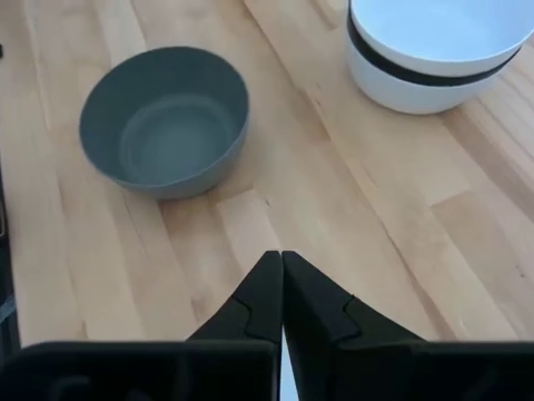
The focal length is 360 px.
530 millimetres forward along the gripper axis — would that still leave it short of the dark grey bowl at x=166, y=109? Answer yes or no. No
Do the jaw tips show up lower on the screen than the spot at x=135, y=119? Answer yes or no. Yes.
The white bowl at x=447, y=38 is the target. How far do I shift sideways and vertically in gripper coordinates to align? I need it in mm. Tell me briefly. Shift 197 millimetres to the right and 85 millimetres up.
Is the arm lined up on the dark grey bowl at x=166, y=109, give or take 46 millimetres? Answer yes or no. No
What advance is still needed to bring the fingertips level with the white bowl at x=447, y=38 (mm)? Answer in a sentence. Counting only the direction the gripper points, the white bowl at x=447, y=38 is ahead of the jaw tips by 324 millimetres.
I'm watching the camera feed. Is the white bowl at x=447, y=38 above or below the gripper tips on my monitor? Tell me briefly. The white bowl at x=447, y=38 appears above the gripper tips in the image.
